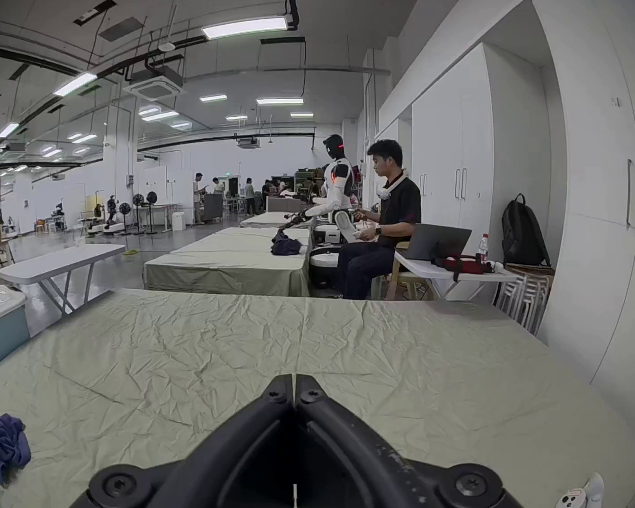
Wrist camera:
- Compute the depth of the surface at (328, 131) in camera coordinates. Measure in feet.
- 23.6 ft
- Distance, the surface at (212, 77) to the surface at (486, 81)? Measure in feet.
- 20.7 ft
- Tell me the distance from the camera to the surface at (192, 271). Measure in feet.
- 5.0 ft
- How far away does the surface at (486, 81) sit from the point where this was shot? Measure in feet.
- 4.5 ft
- For my depth test, please say which of the surface at (430, 177) and the surface at (113, 457) is the farther object.
- The surface at (430, 177)
